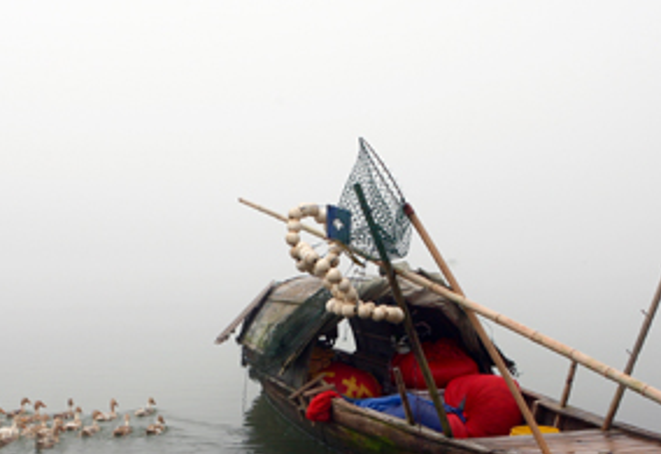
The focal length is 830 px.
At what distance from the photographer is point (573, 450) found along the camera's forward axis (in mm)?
10719

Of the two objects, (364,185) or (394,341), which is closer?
(364,185)

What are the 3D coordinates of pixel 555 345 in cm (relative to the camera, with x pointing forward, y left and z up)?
(1038, -278, -150)

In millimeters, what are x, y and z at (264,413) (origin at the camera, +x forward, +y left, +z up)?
(21607, 1757, -4968)

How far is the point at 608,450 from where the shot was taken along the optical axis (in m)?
10.6

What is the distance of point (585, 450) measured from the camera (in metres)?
10.7

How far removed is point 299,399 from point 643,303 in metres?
66.0

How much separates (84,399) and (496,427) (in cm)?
1573

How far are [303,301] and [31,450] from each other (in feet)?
21.4

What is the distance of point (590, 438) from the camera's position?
11.5 metres

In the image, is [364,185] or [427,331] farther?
[427,331]

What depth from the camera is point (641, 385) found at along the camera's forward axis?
31.5 ft

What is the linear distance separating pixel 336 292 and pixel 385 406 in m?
2.58

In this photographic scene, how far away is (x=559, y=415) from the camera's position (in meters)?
13.0

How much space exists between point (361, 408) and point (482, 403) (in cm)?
217

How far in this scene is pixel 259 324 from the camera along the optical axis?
19808mm

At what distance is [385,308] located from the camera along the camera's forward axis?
13450 mm

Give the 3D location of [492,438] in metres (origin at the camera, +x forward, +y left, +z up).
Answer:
(11.69, -2.31, -3.04)

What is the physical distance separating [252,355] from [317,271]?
854 centimetres

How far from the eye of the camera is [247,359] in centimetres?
2234
